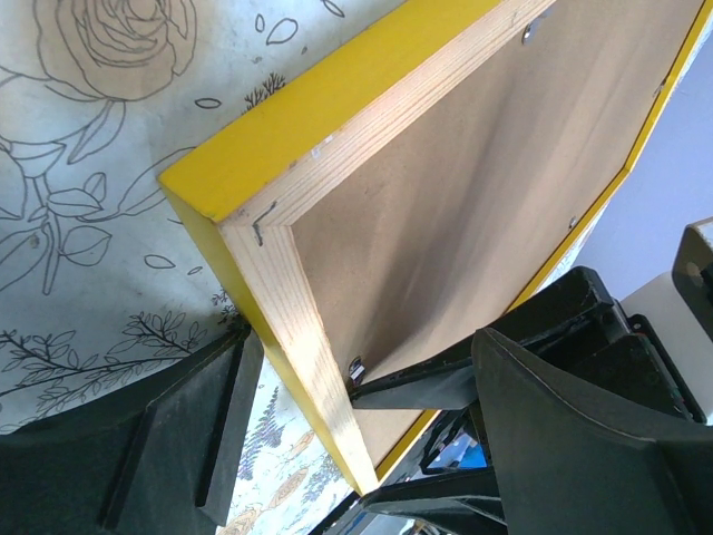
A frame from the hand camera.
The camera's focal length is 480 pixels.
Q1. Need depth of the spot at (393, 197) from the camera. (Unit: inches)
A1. 6.1 in

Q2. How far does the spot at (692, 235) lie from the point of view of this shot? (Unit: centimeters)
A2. 16.7 cm

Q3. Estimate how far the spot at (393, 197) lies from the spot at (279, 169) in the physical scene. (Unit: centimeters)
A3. 6.7 cm

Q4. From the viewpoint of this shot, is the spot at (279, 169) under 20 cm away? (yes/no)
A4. Yes

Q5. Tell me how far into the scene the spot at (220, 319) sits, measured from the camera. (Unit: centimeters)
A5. 13.8 cm

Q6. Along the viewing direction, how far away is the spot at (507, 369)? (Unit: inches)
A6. 4.3 in

